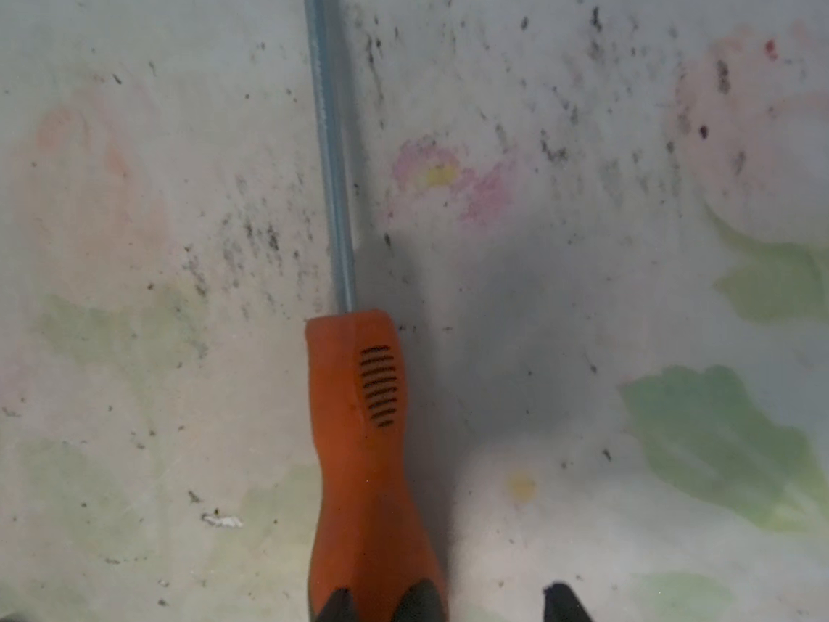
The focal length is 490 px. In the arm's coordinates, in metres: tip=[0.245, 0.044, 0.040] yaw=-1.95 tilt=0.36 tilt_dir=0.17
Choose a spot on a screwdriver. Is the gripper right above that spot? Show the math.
Screwdriver: pixel (373, 554)
Spot straight below the gripper: (464, 526)
Offset right in the image ≈ -0.014 m
Offset up in the image ≈ 0.007 m (measured parallel to the ground, though from here the point appears below the landing spot)
Image right, in the arm's axes = (cos(yaw), sin(yaw)) = (cos(-1.95), sin(-1.95)) = (-0.370, -0.929)
Image up, in the arm's axes = (-sin(yaw), cos(yaw)) = (0.929, -0.370)
Move = offset right * image right + offset up * image up = -0.014 * (-0.370, -0.929) + 0.007 * (0.929, -0.370) = (0.012, 0.010) m
Goal = tip + move = (0.245, 0.044) + (0.012, 0.010) = (0.257, 0.054) m
Length of the move = sqrt(0.012^2 + 0.010^2) = 0.016 m
Lined up (within 0.02 m)? 0.016 < 0.02, so yes
